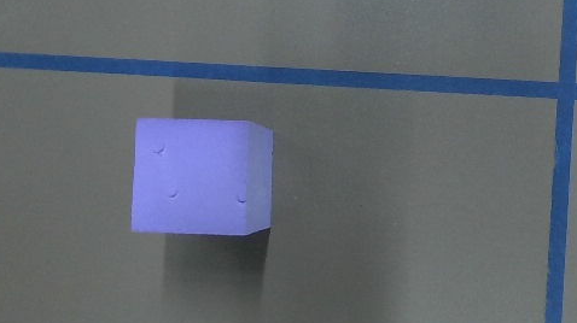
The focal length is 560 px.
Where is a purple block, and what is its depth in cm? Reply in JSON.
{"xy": [203, 171], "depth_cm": 29.3}
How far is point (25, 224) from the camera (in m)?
0.362
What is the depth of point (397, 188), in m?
0.346
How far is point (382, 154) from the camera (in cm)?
34.7
